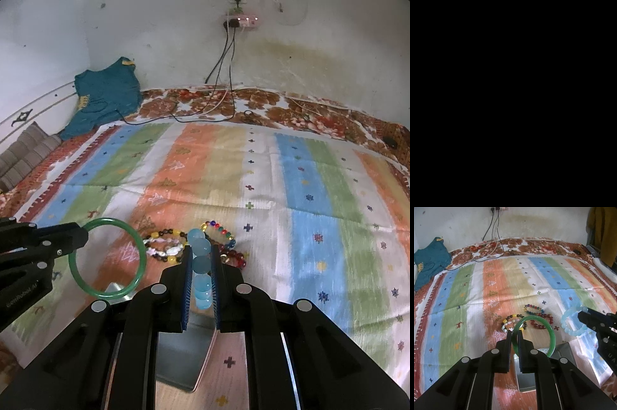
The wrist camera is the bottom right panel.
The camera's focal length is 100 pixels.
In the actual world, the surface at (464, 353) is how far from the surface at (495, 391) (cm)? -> 14.2 centimeters
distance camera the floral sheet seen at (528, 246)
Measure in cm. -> 75.1 centimeters
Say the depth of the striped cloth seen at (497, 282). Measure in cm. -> 44.5 centimeters
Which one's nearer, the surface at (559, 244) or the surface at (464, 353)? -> The surface at (464, 353)
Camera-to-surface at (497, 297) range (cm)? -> 38.2 centimeters
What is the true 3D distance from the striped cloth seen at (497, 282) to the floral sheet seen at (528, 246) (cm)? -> 58.3 centimeters
